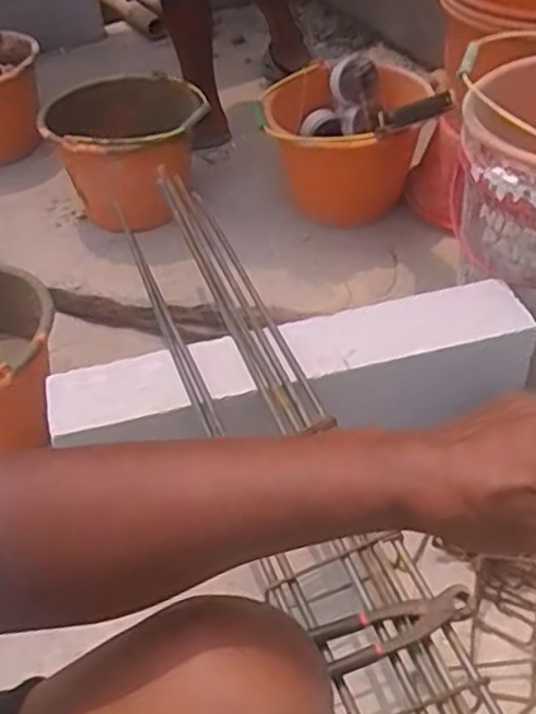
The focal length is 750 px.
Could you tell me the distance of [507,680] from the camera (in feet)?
2.944

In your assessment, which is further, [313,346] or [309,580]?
[313,346]

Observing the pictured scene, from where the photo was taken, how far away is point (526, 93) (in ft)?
3.847

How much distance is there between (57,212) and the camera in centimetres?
181.5

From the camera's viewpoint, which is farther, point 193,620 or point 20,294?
point 20,294

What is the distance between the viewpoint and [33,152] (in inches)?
74.56

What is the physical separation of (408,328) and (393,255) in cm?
50.3

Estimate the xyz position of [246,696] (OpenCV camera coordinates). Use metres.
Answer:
(-0.011, 0.170, 0.386)

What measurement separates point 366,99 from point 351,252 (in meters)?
0.331

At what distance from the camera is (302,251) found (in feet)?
5.049

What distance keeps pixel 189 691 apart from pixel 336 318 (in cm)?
71.1

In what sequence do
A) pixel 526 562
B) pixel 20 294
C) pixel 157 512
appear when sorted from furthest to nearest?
pixel 20 294, pixel 526 562, pixel 157 512

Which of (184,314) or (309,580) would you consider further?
(184,314)

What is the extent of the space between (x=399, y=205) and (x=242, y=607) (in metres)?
1.373

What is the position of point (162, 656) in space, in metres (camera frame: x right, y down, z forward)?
(-0.056, 0.159, 0.406)

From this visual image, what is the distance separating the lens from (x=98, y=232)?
1.697m

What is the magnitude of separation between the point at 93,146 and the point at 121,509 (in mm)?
1259

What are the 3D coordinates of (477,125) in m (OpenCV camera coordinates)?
(0.284, -0.316, 1.022)

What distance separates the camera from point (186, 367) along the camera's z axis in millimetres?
1043

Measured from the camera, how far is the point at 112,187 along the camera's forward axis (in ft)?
5.222

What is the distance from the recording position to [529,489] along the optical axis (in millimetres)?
339

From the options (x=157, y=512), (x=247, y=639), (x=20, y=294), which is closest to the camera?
(x=157, y=512)

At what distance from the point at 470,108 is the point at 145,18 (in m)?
2.011
